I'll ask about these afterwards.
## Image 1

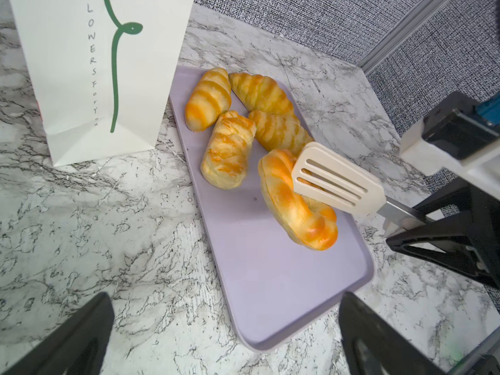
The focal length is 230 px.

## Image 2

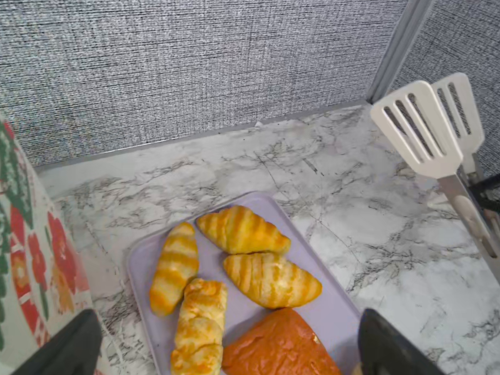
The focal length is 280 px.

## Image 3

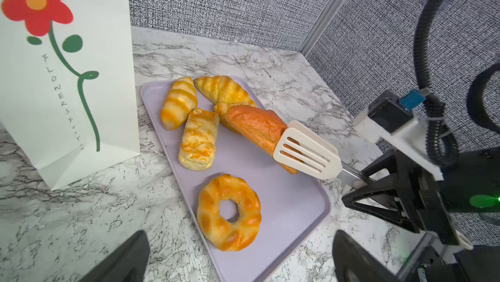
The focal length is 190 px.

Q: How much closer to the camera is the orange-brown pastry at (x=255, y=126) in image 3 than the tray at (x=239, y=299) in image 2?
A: 141mm
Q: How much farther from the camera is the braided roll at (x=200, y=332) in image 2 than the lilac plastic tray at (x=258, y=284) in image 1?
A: 43mm
